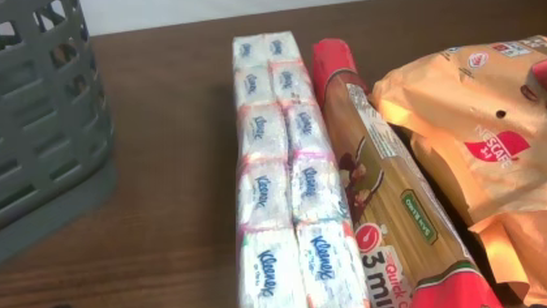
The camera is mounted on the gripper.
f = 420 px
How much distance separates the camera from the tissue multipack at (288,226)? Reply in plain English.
The camera sees the tissue multipack at (288,226) at a depth of 0.210 meters.
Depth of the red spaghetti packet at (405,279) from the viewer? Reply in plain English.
The photo places the red spaghetti packet at (405,279) at a depth of 0.213 meters.
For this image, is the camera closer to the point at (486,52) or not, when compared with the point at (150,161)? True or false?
True.
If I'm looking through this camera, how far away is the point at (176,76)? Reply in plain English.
Seen from the camera, the point at (176,76) lies at a depth of 0.482 meters.
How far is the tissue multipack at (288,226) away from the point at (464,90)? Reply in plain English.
Measured in 3D, the distance from the tissue multipack at (288,226) to the point at (464,90) is 0.159 meters.
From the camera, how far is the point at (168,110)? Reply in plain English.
Along the camera's viewing axis, the point at (168,110) is 0.429 meters out.
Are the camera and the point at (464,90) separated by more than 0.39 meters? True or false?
False.
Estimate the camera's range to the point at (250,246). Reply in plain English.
From the viewpoint of this photo, the point at (250,246) is 0.203 meters away.
